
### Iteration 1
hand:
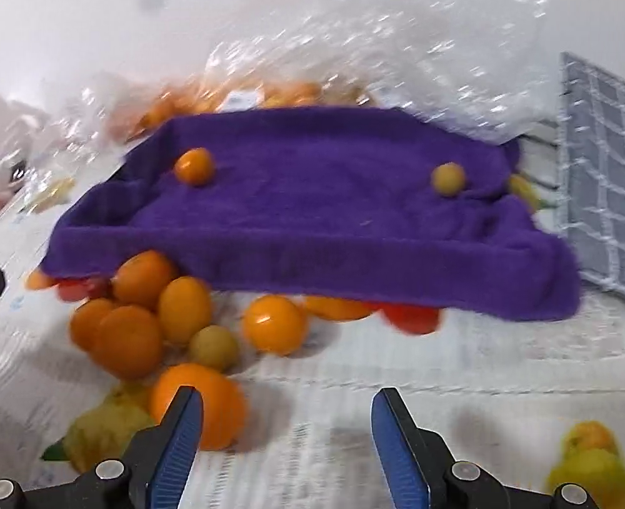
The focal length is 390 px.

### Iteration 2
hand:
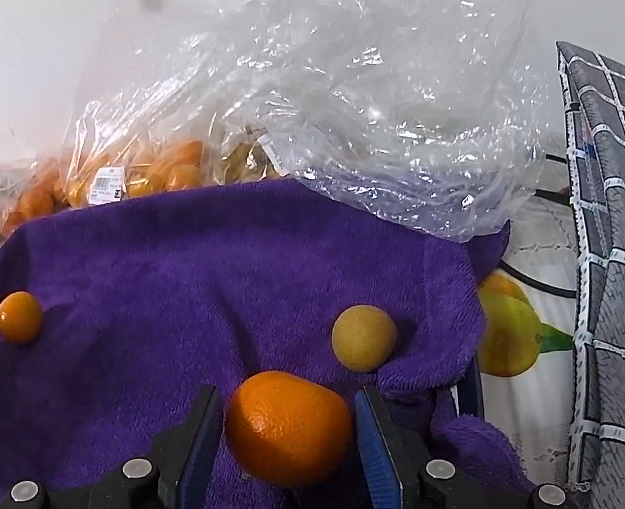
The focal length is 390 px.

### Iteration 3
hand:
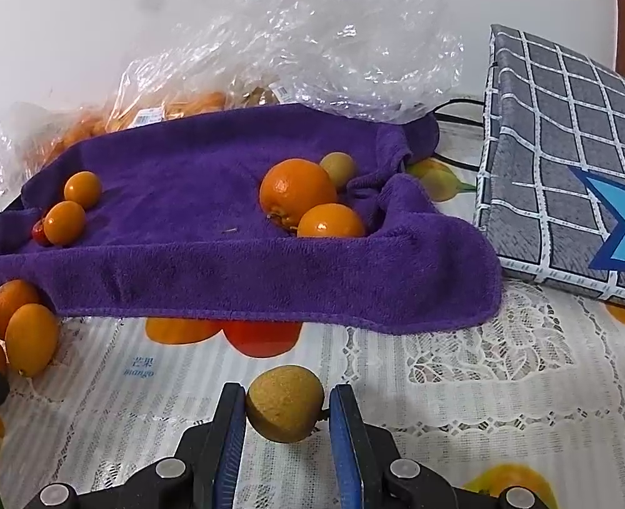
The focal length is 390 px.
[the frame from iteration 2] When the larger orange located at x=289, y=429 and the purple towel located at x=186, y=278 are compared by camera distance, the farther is the purple towel.
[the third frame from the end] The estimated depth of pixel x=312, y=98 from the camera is 43.4 centimeters.
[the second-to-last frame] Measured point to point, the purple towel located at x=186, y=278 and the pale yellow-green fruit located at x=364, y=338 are 12.4 centimeters apart.
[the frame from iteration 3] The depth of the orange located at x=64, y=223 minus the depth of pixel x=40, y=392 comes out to 8.8 centimeters.
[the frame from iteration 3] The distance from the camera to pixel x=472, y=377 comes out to 14.3 centimeters.
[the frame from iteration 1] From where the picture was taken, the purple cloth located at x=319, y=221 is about 28.1 centimeters away.
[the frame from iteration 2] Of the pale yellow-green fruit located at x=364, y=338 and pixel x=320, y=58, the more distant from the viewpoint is pixel x=320, y=58.
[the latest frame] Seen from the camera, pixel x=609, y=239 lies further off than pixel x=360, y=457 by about 8.9 centimeters.
